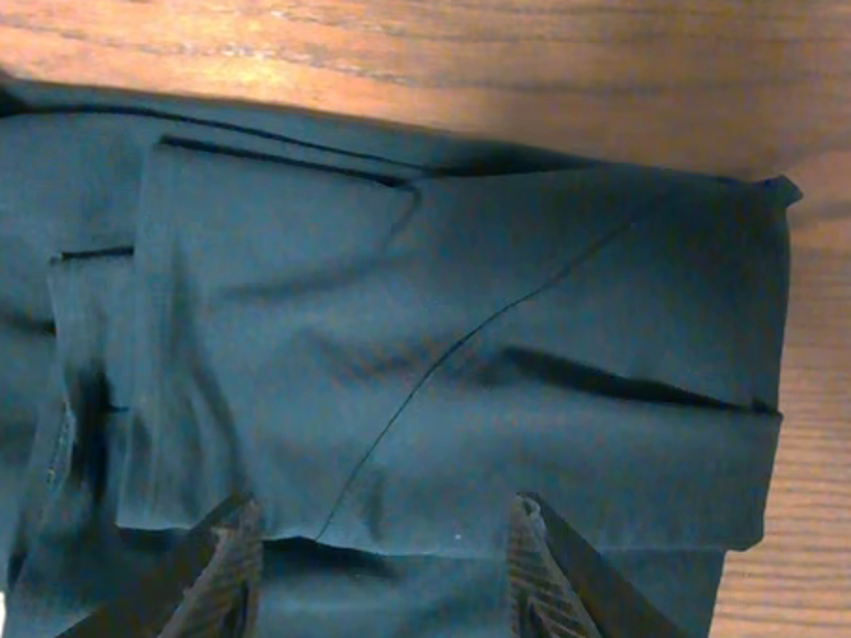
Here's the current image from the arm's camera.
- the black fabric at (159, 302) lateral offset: 72 mm to the left.
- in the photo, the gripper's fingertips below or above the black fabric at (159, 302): Below.
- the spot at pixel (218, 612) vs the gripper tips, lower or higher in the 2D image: Lower.
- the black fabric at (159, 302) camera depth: 193 mm.
